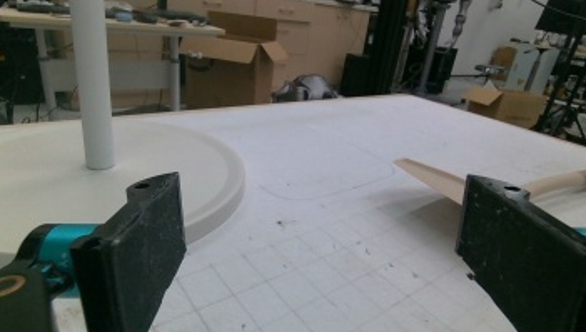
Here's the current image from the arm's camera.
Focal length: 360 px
Measured from the camera, pixel (461, 139) is 0.47 m away.
In the real scene, pixel (446, 34) and pixel (500, 82) are separated by 0.71 m, point to point.
In the real scene, pixel (570, 222) and pixel (521, 95) are separated by 2.77 m, point to point.
The distance of pixel (334, 45) from pixel (74, 107) is about 2.23 m.
Between pixel (74, 107) and pixel (446, 34), the greater distance from the camera belongs to pixel (446, 34).
In the comparison between pixel (334, 45) and pixel (521, 95), the closer to the camera is pixel (521, 95).
Looking through the camera, pixel (570, 222) is about 0.29 m away.
The depth at pixel (500, 82) is 3.53 m.
